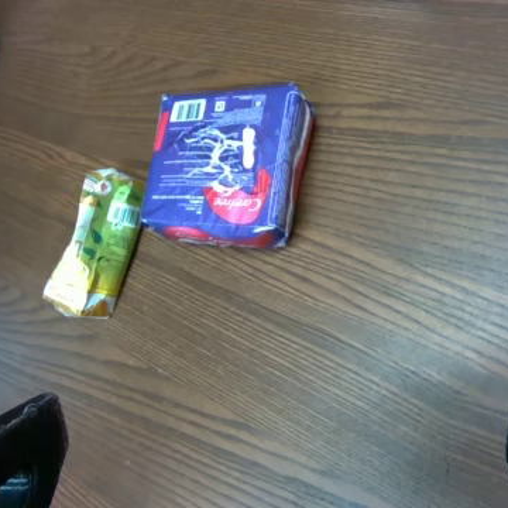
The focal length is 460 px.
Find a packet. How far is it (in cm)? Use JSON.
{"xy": [82, 289], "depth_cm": 40.3}
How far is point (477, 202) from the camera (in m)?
0.330
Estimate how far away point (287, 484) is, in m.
0.340
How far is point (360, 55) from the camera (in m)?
0.390
